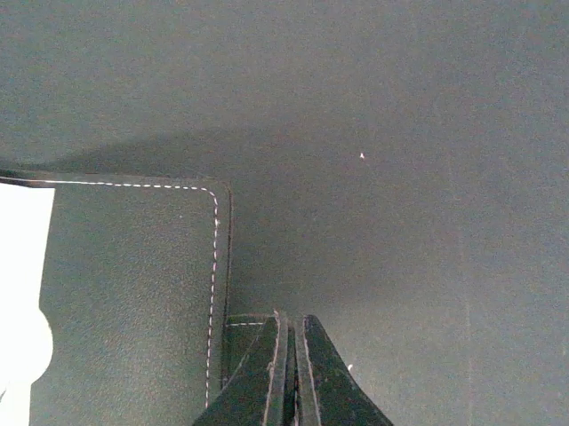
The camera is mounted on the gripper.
Operator: how far is pixel (x=314, y=171) from pixel (x=66, y=275) in real life
Robot: Just about 93 mm.
Operator: Tell me how far into the scene pixel (x=132, y=35) sits, measured from the camera.
Robot: Around 128 mm.
Operator: Find the difference in distance from the camera, pixel (x=349, y=37) versus pixel (x=66, y=275).
Robot: It's 33 mm deeper.
Operator: What distance is there between pixel (x=111, y=135) and pixel (x=349, y=37)?
Robot: Around 102 mm, point to point.
Operator: checking depth order, pixel (x=111, y=135) or pixel (x=456, y=97) nearer the camera?
Robot: The closer one is pixel (x=111, y=135).
Operator: How far does pixel (x=132, y=35) sit from pixel (x=456, y=97)?
Robot: About 134 mm, straight-line.
Operator: What is the depth value of pixel (x=408, y=280)?
Robot: Approximately 143 mm.
